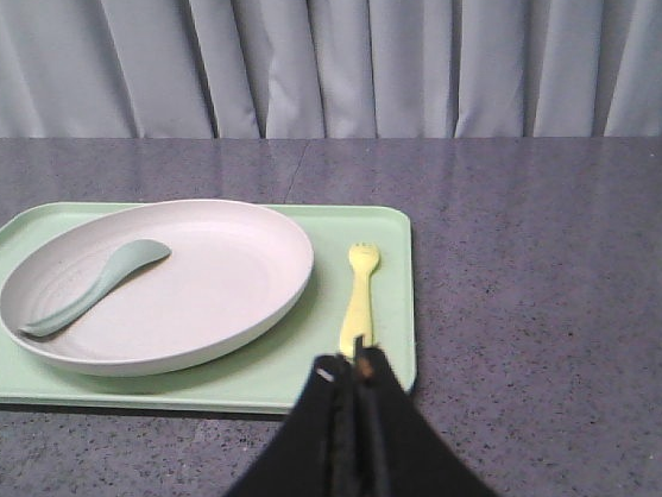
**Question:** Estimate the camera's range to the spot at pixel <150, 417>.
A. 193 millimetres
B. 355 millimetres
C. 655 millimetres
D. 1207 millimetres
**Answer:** B

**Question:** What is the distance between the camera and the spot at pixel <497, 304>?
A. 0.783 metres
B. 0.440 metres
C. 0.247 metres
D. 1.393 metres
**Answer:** B

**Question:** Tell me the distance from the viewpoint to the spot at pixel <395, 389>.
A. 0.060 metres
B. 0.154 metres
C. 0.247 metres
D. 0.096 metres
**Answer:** D

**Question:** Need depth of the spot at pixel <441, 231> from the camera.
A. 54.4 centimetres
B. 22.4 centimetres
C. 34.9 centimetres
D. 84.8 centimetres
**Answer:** A

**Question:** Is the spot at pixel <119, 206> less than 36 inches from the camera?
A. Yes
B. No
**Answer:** A

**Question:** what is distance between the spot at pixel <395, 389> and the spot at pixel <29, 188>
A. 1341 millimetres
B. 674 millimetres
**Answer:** B

